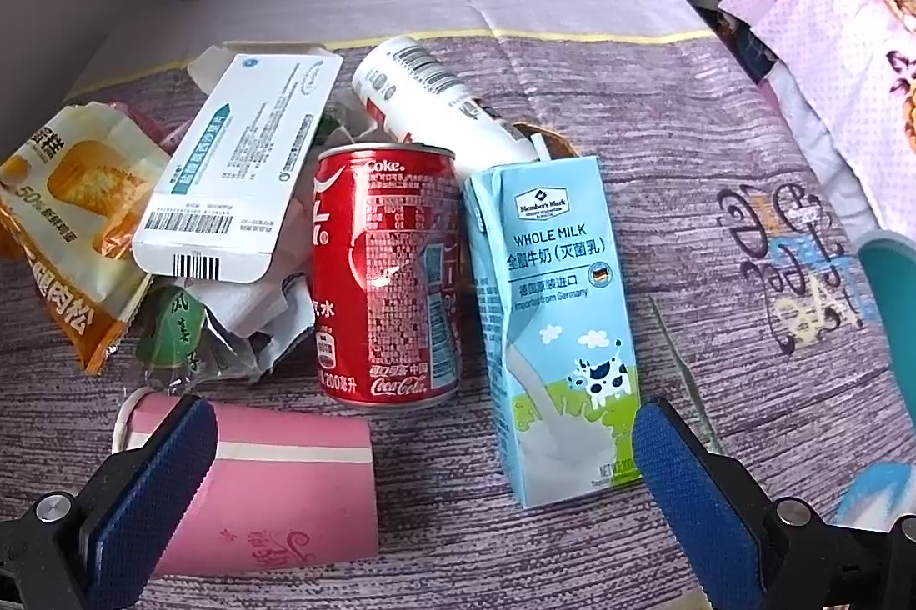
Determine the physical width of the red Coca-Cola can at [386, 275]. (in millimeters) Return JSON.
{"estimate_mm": 53}
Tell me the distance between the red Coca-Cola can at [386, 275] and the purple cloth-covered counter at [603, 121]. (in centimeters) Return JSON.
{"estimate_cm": 22.5}
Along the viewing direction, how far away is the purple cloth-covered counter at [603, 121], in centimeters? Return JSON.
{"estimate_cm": 32.2}
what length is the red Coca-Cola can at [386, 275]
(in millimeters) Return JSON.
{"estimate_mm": 91}
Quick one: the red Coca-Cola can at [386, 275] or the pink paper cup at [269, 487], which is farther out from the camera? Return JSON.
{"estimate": "red Coca-Cola can"}
